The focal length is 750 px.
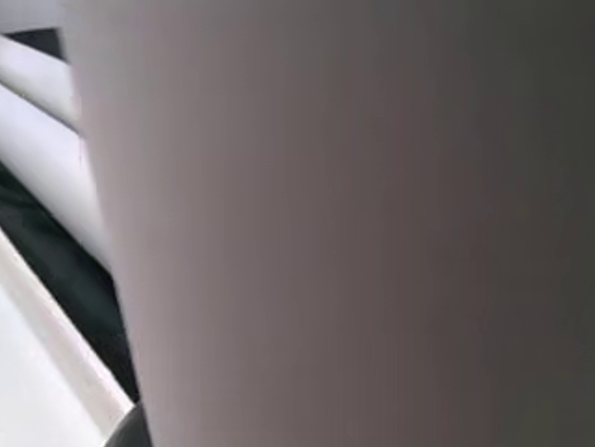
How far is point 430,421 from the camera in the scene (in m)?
0.051

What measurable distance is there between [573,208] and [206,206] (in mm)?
22

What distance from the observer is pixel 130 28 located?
4.6 centimetres

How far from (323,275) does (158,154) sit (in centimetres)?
1.3

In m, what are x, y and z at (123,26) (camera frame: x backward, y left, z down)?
(-0.046, 0.010, -0.012)

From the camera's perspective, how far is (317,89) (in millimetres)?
43

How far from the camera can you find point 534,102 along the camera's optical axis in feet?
0.139

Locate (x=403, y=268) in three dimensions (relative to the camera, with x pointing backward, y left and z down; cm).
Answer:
(-4.7, -0.7, 0.3)

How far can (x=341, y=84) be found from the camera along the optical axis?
0.142ft

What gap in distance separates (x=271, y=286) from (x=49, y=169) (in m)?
0.269

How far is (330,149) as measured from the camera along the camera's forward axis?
45mm

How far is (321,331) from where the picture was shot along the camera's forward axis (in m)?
0.050

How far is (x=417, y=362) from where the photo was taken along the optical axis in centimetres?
4.9

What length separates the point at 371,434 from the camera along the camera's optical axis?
5.2 cm

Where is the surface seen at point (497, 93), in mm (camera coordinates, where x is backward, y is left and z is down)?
(-42, -11, -7)

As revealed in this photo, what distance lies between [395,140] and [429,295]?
0.034 ft

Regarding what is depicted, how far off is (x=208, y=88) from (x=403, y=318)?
0.019 meters
